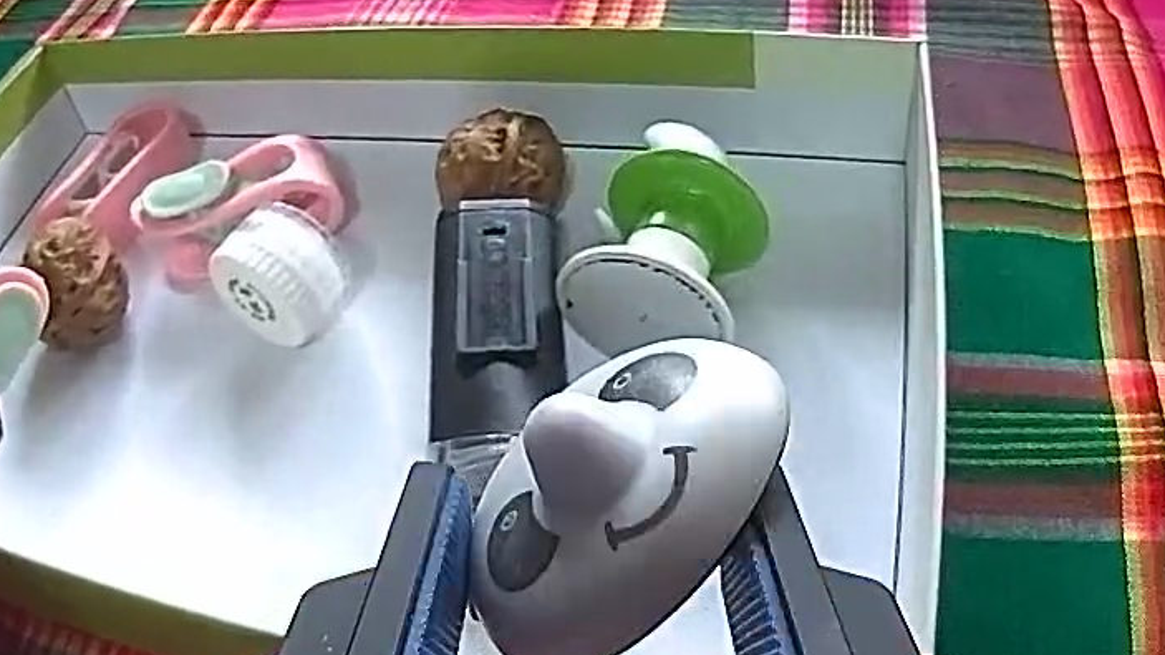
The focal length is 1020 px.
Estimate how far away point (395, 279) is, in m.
0.227
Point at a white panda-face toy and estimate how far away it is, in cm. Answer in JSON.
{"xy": [625, 516], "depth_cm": 10.4}
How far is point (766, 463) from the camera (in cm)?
10.9
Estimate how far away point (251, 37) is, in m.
0.248
